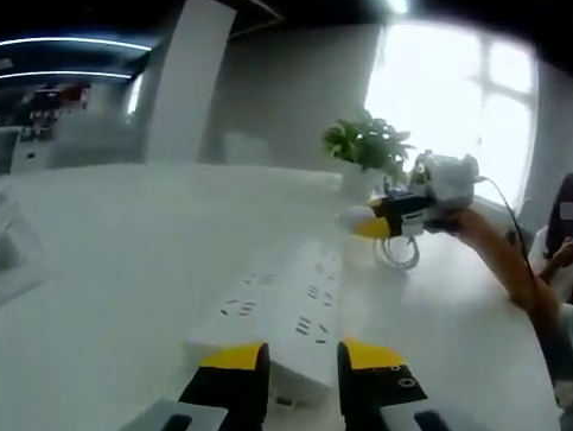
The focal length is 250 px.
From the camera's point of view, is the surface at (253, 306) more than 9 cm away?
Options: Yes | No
Yes

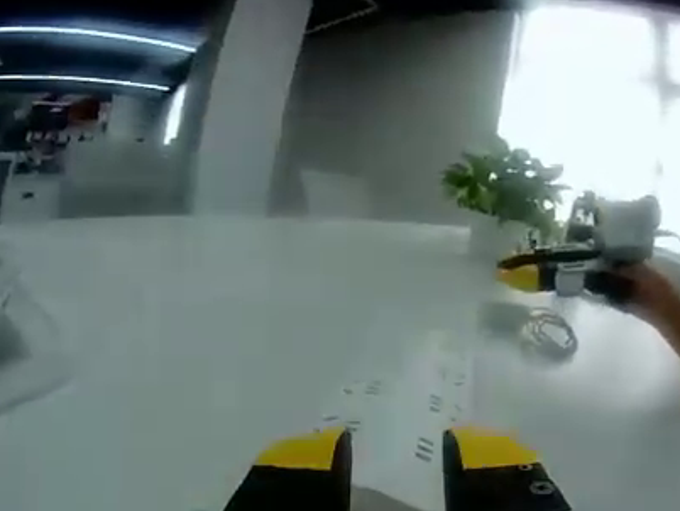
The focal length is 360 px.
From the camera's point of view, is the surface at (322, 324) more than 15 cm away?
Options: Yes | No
Yes

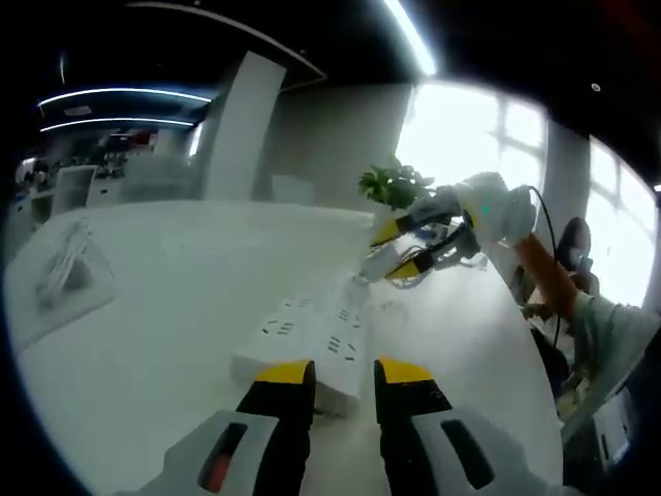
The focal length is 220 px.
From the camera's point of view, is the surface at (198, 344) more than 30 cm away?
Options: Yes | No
No

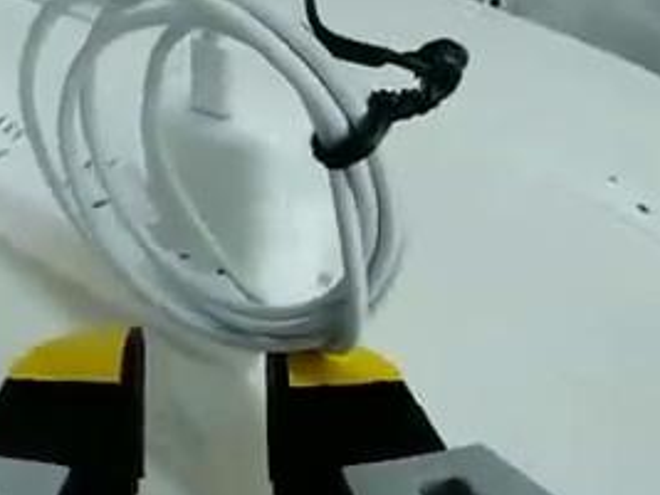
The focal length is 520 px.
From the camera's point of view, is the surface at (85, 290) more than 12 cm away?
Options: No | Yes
Yes

